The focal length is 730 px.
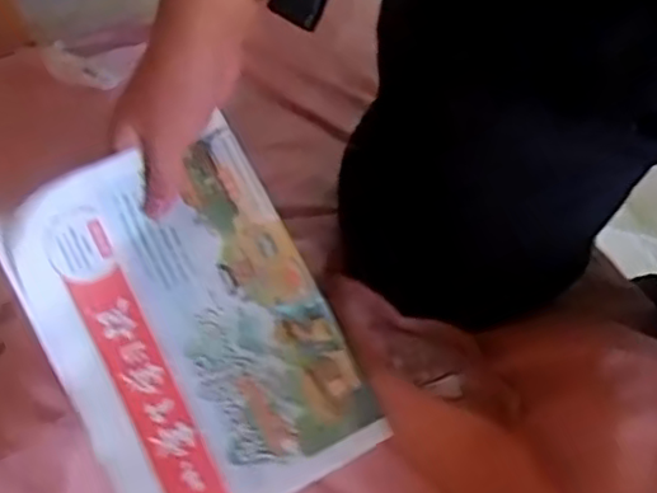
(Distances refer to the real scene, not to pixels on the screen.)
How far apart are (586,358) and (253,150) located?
0.364 meters

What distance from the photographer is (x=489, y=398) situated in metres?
0.538

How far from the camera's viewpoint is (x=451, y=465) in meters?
0.515

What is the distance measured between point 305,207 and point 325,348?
212 millimetres

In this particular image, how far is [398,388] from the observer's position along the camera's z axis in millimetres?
540

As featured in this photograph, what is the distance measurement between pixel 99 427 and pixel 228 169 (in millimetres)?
204

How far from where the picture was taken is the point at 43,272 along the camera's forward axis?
50.4 cm

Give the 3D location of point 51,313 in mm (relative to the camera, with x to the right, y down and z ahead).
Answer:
(-197, 47, 510)

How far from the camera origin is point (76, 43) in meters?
0.756

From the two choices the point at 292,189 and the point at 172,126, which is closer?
the point at 172,126

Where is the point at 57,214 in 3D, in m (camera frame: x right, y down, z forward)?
(-0.187, -0.022, 0.497)

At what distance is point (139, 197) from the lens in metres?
0.526

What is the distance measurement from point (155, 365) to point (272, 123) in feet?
1.063

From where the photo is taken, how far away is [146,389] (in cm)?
52.0

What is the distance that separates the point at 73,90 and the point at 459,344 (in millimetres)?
444

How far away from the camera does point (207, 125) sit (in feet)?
1.691

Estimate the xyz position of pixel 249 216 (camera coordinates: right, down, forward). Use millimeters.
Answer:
(-58, -22, 535)

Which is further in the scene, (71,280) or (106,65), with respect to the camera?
(106,65)

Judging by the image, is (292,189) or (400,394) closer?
(400,394)

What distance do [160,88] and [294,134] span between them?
28.5 cm

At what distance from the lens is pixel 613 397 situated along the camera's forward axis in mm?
517
